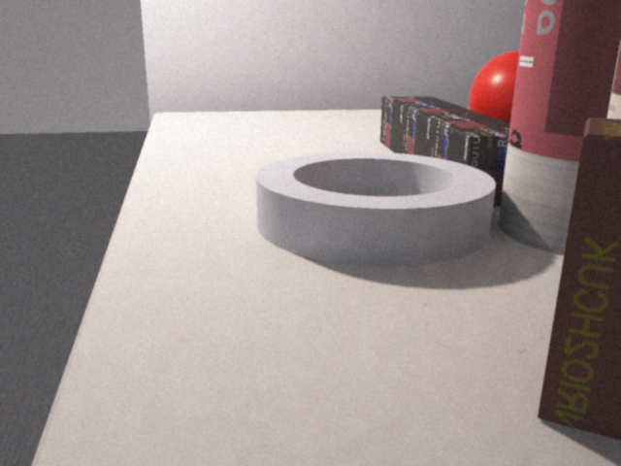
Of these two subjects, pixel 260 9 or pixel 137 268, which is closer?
pixel 137 268

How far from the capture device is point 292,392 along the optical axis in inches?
5.92

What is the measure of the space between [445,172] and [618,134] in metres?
0.168

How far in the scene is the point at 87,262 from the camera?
6.549ft

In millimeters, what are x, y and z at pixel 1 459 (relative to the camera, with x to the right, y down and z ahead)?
(-572, 419, 1082)

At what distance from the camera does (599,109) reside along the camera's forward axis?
223mm

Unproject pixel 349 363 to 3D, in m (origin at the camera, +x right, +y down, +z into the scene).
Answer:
(0.011, 0.037, 0.164)

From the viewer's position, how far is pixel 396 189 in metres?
0.313

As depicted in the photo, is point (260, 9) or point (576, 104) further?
point (260, 9)

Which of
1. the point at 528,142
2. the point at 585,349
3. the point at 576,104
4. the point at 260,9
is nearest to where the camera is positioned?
the point at 585,349

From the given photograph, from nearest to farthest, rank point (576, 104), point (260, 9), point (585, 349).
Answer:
point (585, 349)
point (576, 104)
point (260, 9)

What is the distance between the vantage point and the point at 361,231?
0.227 metres

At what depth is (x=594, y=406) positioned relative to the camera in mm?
134

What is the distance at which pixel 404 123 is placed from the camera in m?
0.417

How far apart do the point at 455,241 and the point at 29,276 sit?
1.911 m

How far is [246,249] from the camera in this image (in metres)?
0.247

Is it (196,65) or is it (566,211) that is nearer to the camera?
(566,211)

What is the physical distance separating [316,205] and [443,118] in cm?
16.1

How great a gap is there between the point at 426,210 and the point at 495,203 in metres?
0.102

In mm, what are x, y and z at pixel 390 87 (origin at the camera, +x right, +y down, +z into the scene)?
(106, -192, 773)

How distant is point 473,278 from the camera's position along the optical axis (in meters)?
0.222

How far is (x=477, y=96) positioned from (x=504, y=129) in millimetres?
133

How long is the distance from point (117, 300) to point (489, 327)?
12.4 cm
